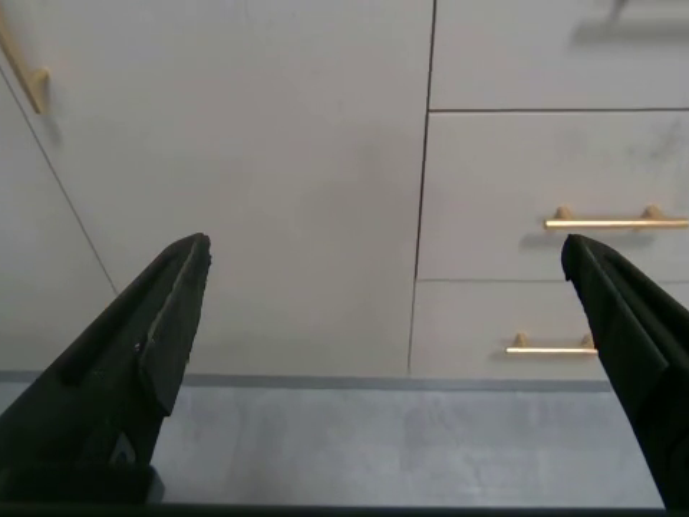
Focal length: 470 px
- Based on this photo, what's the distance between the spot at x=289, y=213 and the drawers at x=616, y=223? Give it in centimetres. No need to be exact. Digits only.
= 33
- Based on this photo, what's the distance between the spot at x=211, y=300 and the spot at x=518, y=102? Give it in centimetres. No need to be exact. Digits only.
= 41
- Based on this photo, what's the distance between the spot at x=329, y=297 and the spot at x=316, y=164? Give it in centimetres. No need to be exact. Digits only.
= 18
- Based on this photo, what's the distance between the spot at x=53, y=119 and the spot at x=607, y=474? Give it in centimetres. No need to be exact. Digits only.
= 81
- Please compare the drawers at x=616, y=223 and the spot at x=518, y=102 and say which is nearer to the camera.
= spot at x=518, y=102
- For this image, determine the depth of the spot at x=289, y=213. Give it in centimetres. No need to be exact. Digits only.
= 49
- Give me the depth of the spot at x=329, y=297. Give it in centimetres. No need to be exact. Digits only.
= 57
